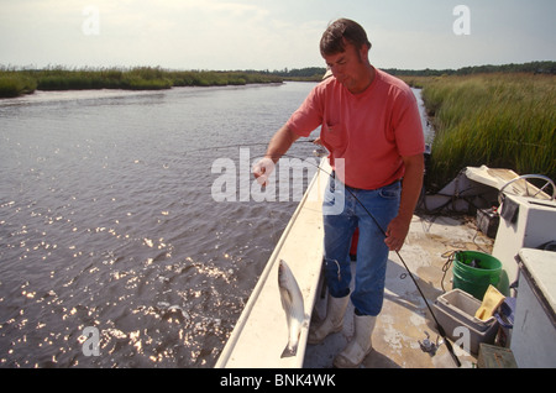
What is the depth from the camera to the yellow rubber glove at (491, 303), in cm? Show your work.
Edges: (497, 289), (480, 320)
Real size across the line of sight ≈ 30.8 cm
Apparent size = √((497 − 480)² + (320 − 289)²) = 35 px
Focal length ≈ 330 px
Depth = focal length × real size / apparent size = 330 × 30.8 / 35 = 290.4 cm
